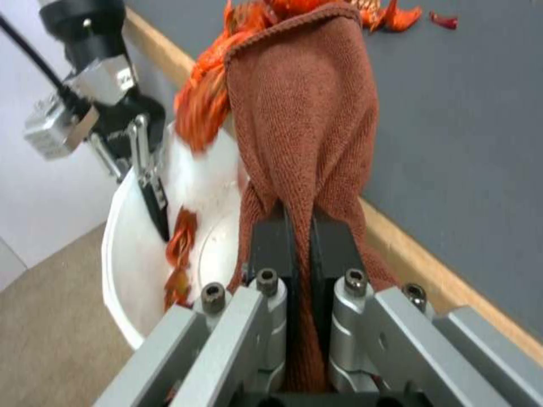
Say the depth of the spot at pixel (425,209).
15.6 centimeters
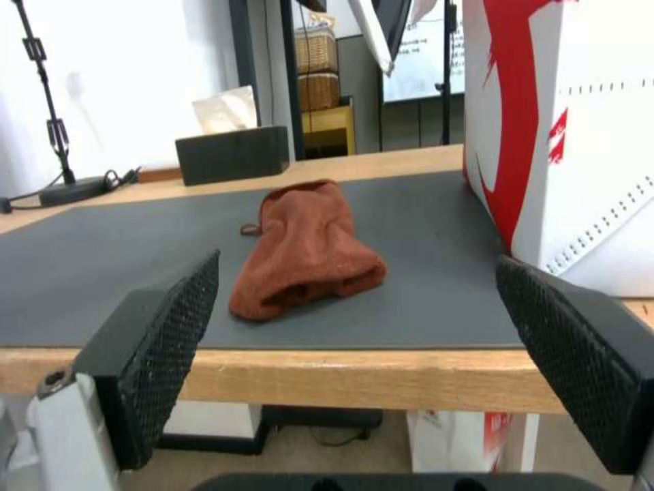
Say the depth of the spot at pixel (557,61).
18.7 centimeters
